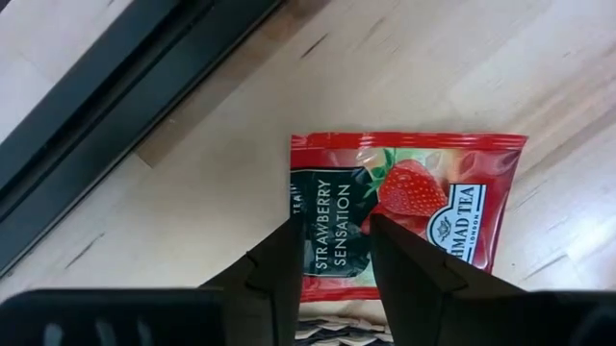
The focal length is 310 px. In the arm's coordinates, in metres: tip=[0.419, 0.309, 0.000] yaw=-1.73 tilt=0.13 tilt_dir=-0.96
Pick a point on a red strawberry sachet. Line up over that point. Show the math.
Red strawberry sachet: at (404, 208)
Where the gripper would land: (338, 230)
Gap right in the image: about 0.021 m
Gap up in the image: about 0.010 m
Image right, in the arm's axes = (cos(yaw), sin(yaw)) = (cos(-1.73), sin(-1.73)) = (-0.159, -0.987)
Image up, in the arm's axes = (-sin(yaw), cos(yaw)) = (0.987, -0.159)
Move = gap right * image right + gap up * image up = 0.021 * (-0.159, -0.987) + 0.010 * (0.987, -0.159) = (0.007, -0.022) m
New position = tip + move = (0.419, 0.309) + (0.007, -0.022) = (0.426, 0.287) m
Length of the move = sqrt(0.007^2 + (-0.022)^2) = 0.023 m
Lined up before moving (within 0.02 m)? 0.023 >= 0.02, so no
